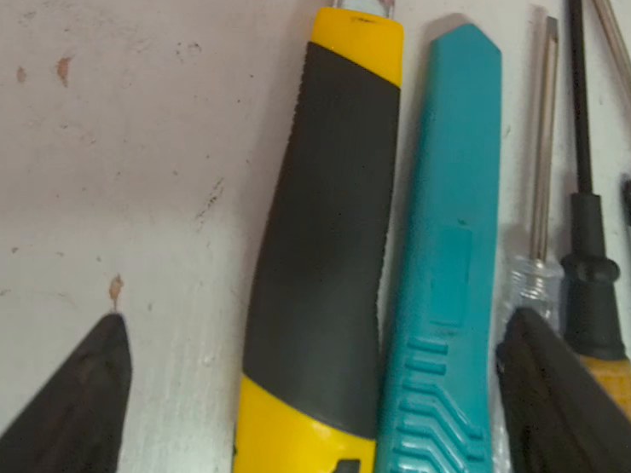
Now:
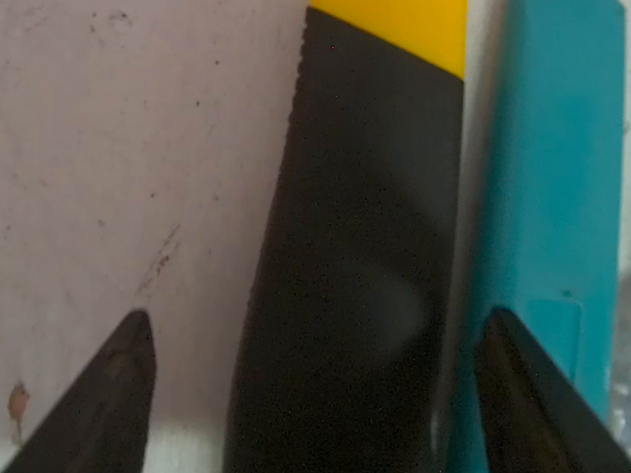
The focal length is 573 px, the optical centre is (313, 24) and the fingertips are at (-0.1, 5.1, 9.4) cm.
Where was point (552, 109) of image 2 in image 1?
[456, 115]
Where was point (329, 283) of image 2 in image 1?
[315, 209]
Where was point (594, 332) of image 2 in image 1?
[483, 251]
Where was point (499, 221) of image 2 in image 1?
[422, 182]
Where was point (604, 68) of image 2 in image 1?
[488, 91]
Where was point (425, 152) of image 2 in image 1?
[377, 138]
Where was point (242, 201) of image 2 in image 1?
[263, 164]
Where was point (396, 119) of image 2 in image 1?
[360, 114]
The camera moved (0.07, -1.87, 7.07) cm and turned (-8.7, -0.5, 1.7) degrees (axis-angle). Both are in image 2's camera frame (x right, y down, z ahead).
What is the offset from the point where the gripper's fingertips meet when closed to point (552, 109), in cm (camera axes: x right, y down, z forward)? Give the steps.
Match in image 1: (456, 115)
Lens distortion: small
Corrected for the turn = (456, 115) rotated by (8.7, 0.5, -1.7) degrees = (461, 23)
Parallax in x = 461 - 552 = -91 px
Pixels from centre = 461 - 313 = 148 px
Depth = (focal length * move right - pixels from centre * move ahead) / parallax = (573 * 0.07 - 148 * 7.07) / (-91) = (40.11 - 1046.36) / (-91) = -1006.25 / (-91) = 11.1 cm
Right of the camera = (x - centre x) * depth / focal length = (552 - 313) * 11.1 / 573 = 4.6 cm
Down from the camera = (y - centre y) * depth / focal length = (109 - 24) * 11.1 / 573 = 1.6 cm
Offset = (right, down, depth) - fingertips = (4.6, 1.6, 11.1) - (-0.1, 5.1, 9.4) = (4.7, -3.5, 1.7) cm
Between the fingers? no
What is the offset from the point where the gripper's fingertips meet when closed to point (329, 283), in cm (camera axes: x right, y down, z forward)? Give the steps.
Match in image 1: (315, 209)
Lens distortion: small
Corrected for the turn = (315, 209) rotated by (8.7, 0.5, -1.7) degrees = (324, 117)
Parallax in y = 117 - 283 = -166 px
Pixels from centre = 117 - 24 = 93 px
Depth = (focal length * move down - pixels from centre * move ahead) / parallax = (573 * (-1.87) - 93 * 7.07) / (-166) = (-1071.51 - 657.51) / (-166) = -1729.02 / (-166) = 10.4 cm
Right of the camera ~ 0.3 cm
Down from the camera ~ 4.4 cm
Offset = (right, down, depth) - fingertips = (0.3, 4.4, 10.4) - (-0.1, 5.1, 9.4) = (0.4, -0.7, 1.0) cm
Between the fingers? maybe
